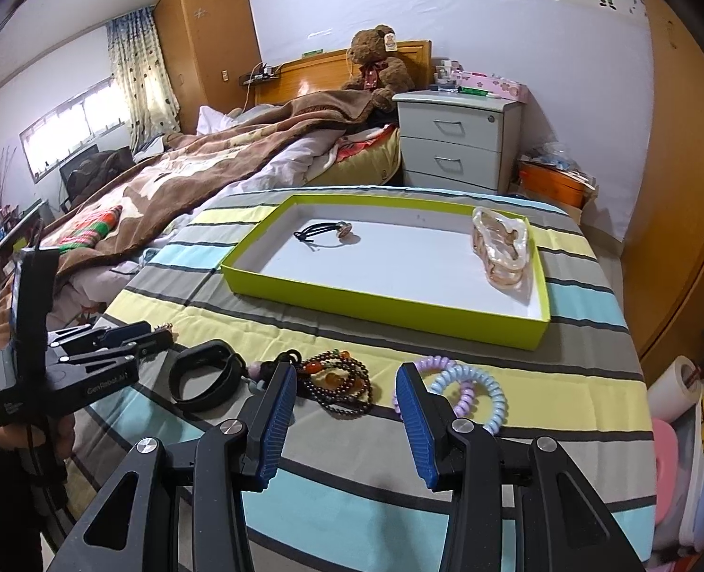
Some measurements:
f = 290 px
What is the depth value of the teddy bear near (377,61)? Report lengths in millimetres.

976mm

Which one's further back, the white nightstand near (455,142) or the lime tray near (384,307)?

the white nightstand

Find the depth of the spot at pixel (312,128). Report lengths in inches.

33.9in

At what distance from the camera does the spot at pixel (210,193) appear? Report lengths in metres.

0.656m

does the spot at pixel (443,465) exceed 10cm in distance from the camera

nope

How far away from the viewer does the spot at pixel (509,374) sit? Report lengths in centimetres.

17.5cm

